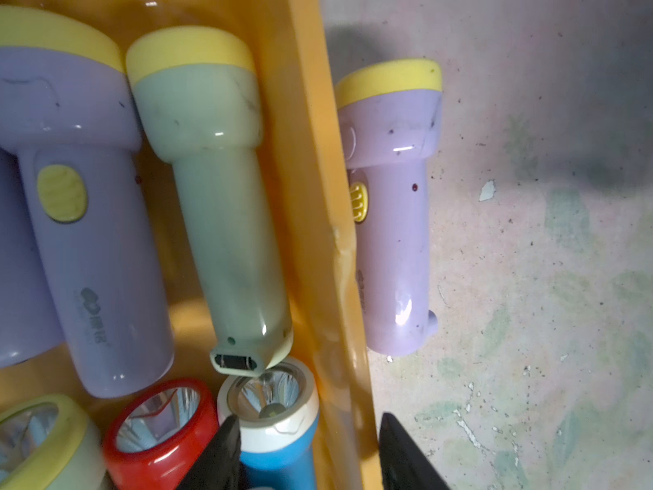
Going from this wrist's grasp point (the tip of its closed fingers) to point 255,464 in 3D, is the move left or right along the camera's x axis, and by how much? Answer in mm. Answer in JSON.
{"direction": "left", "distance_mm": 23}

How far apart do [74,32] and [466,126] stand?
176 mm

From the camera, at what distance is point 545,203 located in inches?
7.25

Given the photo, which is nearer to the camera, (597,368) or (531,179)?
(531,179)

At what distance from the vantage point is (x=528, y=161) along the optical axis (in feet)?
0.579

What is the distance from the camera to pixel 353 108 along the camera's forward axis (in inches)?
4.43

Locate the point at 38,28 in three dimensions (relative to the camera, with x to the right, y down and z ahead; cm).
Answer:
(-8.8, -6.2, 8.2)

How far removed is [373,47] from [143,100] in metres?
0.110

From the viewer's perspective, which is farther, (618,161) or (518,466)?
(518,466)

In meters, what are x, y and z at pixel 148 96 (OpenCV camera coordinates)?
(-0.061, -0.047, 0.093)

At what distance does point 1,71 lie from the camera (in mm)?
80

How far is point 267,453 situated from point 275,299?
0.190 feet

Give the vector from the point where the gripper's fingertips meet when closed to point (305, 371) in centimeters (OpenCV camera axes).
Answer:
(-0.4, -0.2, 2.9)

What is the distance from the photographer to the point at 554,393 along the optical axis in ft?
0.696

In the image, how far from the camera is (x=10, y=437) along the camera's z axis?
9.7cm

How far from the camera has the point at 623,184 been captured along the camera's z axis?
19.7cm

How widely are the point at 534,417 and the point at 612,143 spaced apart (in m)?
0.185

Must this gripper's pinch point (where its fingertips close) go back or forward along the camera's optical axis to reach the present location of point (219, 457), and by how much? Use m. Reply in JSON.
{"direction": "back", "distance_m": 0.023}

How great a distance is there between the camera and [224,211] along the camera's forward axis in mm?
102

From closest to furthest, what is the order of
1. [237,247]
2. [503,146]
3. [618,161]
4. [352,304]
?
[352,304]
[237,247]
[503,146]
[618,161]

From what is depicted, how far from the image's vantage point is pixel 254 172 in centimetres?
10.8

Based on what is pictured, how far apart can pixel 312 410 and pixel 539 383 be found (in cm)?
19.0

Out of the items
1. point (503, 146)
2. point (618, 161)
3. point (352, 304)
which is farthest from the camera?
point (618, 161)

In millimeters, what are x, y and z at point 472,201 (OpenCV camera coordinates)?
(86, -23, 171)

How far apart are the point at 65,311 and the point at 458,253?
193 millimetres

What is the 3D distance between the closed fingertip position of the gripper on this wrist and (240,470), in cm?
5.0
